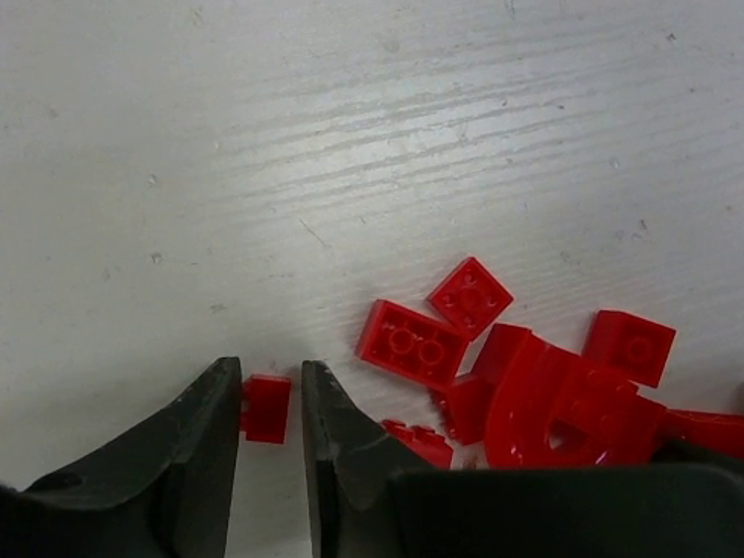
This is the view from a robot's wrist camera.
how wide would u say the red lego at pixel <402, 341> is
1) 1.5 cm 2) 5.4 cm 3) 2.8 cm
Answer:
1)
